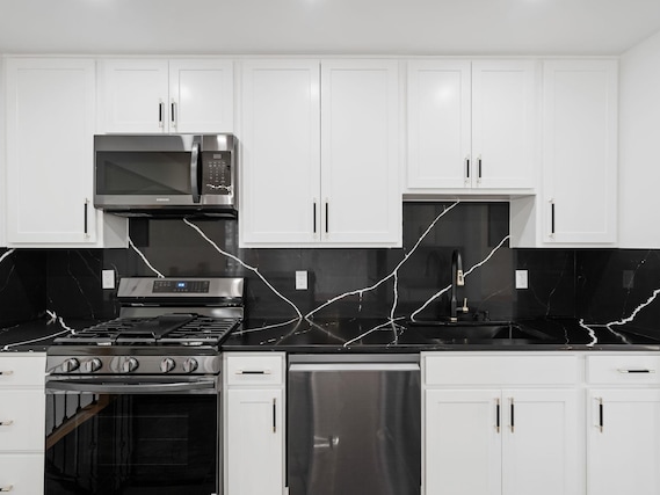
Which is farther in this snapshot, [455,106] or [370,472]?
[455,106]

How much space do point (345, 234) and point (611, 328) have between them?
1.55 metres

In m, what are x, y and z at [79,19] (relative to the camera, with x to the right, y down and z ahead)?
(-1.16, -1.06, 2.12)

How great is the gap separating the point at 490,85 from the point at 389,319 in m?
1.45

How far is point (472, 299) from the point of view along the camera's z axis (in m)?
2.93

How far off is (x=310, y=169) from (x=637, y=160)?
5.57 ft

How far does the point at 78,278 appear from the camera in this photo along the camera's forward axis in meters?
2.86

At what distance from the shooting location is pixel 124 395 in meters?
2.06

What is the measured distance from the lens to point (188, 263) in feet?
9.35

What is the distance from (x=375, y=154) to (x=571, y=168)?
3.49ft

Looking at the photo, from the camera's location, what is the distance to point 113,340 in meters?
2.12

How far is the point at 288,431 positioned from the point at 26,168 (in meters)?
1.95

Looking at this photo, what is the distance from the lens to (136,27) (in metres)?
2.20

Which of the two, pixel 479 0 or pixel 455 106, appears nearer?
pixel 479 0

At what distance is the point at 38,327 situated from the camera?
2.56m

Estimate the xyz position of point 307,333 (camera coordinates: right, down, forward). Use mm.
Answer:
(-118, 454, 2462)

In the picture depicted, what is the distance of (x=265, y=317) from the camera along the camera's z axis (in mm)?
2867

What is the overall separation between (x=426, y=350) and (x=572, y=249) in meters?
1.39

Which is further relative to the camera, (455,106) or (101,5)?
(455,106)

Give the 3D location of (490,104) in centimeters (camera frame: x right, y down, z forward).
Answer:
(86, -77, 254)

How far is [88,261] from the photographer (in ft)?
9.38
